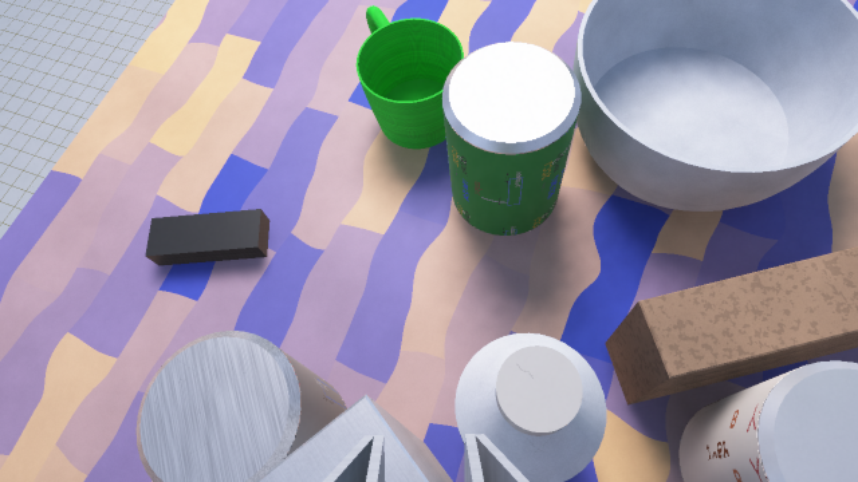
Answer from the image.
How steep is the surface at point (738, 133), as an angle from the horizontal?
0°
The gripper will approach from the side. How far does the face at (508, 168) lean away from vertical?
0°
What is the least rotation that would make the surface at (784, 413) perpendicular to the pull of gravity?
2°
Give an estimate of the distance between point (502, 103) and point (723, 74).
22.2 centimeters
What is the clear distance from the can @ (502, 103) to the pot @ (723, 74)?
1.6 centimeters
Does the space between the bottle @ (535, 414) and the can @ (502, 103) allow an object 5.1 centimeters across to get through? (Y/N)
Y
